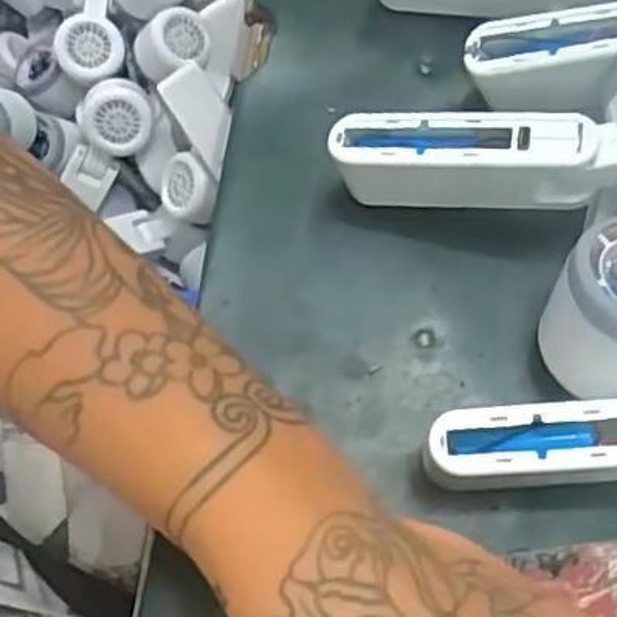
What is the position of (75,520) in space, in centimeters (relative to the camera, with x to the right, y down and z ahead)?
(-12.9, 11.7, 49.9)

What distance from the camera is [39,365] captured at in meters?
0.264

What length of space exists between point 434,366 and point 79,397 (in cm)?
14.5

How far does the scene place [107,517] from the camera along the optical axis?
0.502 meters

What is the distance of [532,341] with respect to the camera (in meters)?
0.344

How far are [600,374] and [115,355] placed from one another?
0.591 ft

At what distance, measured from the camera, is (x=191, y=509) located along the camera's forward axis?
0.243 m

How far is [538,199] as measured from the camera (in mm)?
336

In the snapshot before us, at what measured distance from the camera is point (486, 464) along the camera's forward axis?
0.292 metres

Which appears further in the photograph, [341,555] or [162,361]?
[162,361]

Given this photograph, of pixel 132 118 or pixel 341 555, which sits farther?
pixel 132 118

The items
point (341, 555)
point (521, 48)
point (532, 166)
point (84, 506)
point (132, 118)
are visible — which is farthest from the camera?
point (132, 118)

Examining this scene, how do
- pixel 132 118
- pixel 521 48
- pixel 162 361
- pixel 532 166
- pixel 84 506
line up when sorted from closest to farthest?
pixel 162 361
pixel 532 166
pixel 521 48
pixel 84 506
pixel 132 118

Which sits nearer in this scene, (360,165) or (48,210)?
(48,210)

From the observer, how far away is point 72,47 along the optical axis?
0.749 m

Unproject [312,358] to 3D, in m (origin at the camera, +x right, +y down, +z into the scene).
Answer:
(0.002, 0.020, 0.347)

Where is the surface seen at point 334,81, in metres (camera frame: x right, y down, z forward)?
(0.012, -0.102, 0.386)

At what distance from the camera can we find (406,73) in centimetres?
39.3

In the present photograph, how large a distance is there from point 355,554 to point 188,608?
3.94 inches

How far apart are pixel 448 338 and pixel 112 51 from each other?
1.661 feet

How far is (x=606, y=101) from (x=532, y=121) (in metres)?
0.031

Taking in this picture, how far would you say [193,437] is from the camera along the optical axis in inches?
9.71
